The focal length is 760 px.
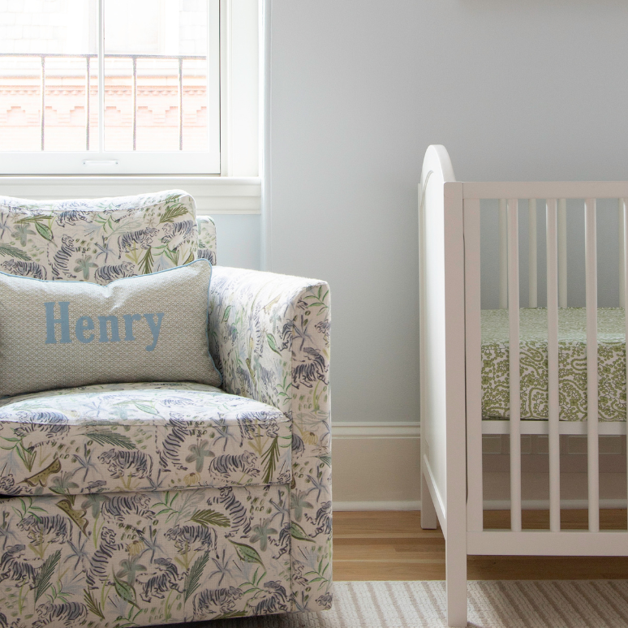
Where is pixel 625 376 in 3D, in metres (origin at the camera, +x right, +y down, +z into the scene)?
(0.58, 0.12, 1.43)

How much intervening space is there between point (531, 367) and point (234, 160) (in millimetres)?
1260

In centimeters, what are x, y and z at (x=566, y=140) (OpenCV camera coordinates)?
(71, -49, 215)

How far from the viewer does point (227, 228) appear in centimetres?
225

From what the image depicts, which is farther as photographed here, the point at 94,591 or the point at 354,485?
the point at 354,485

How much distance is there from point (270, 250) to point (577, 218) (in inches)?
34.6

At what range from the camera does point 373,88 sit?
2.13m

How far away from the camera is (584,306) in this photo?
220 cm

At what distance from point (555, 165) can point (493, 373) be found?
3.17ft

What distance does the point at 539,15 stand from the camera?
2.13 m

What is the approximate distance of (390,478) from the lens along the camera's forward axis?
216 cm

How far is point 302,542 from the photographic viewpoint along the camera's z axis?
134 centimetres

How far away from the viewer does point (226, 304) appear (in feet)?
5.50

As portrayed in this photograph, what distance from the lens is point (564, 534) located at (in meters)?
1.43

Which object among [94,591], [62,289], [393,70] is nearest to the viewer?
[94,591]

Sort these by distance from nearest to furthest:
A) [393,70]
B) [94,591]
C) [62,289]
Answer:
[94,591] → [62,289] → [393,70]

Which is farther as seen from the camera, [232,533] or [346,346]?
[346,346]

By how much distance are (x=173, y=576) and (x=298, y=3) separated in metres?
1.54

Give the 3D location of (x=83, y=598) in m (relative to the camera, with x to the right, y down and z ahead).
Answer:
(-0.39, 0.48, 1.28)

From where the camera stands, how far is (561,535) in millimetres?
1430

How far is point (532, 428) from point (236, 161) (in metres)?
1.31

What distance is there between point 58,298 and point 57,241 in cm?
25

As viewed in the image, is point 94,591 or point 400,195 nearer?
point 94,591
